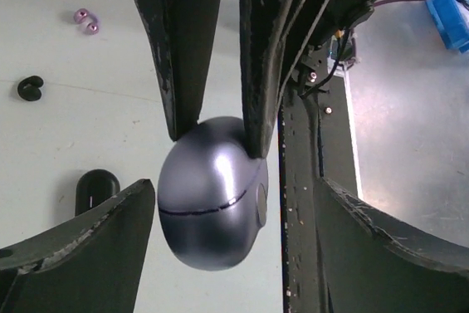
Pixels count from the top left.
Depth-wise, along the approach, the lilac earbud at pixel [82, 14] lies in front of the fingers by twenty-nine centimetres.
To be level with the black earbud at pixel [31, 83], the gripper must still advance nineteen centimetres.
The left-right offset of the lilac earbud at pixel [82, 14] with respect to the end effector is seventeen centimetres left.
